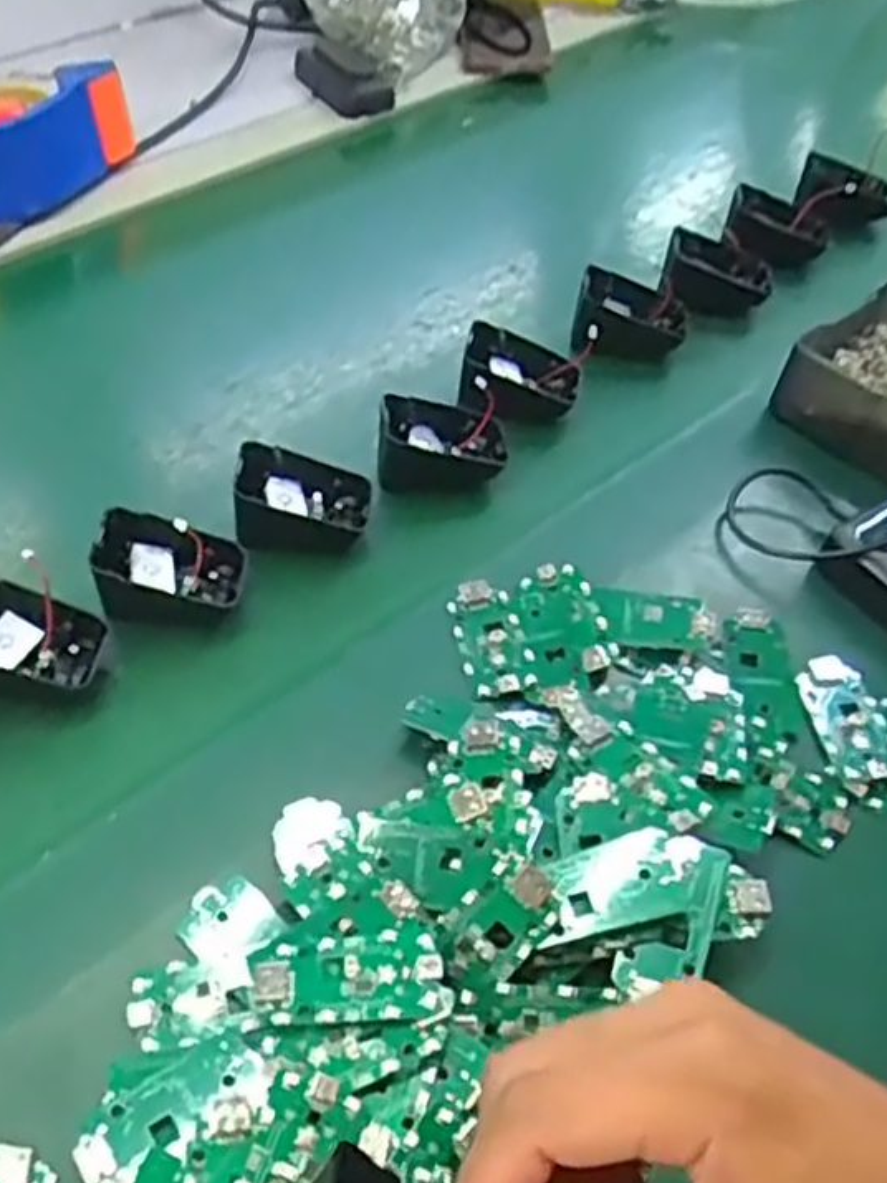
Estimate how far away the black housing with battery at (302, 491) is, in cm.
52.5
